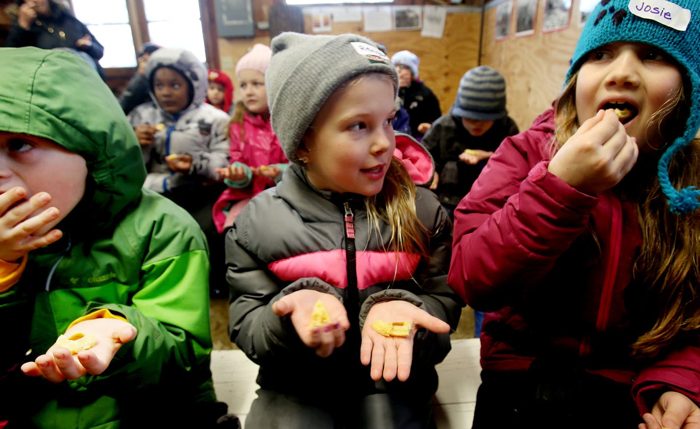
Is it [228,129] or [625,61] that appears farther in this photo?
[228,129]

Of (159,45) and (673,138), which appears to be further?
(159,45)

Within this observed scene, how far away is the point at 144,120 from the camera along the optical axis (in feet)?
7.07

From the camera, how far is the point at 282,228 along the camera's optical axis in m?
0.85

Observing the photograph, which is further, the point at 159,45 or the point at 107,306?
the point at 159,45

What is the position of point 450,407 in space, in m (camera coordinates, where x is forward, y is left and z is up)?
(1.04, -0.27, -0.51)

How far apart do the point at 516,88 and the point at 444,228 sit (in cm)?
265

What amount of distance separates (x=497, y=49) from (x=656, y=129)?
3165mm

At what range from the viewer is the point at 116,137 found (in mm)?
796

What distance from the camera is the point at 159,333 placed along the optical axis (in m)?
0.79

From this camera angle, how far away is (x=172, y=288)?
866 mm

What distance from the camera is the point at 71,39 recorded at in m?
2.42

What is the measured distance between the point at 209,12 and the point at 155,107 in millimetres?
2585

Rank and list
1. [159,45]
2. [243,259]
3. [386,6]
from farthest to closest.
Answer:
[386,6] > [159,45] > [243,259]

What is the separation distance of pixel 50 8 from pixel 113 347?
265cm

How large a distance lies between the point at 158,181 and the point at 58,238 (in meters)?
1.38

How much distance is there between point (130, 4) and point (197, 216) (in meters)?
3.61

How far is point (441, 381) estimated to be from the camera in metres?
1.12

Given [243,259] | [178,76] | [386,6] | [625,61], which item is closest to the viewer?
[625,61]

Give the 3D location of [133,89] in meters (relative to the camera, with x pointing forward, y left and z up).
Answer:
(2.48, 1.37, 0.79)

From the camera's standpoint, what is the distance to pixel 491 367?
0.92 metres

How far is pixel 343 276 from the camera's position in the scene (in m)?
0.83

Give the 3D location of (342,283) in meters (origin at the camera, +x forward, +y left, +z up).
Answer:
(0.83, 0.02, -0.15)
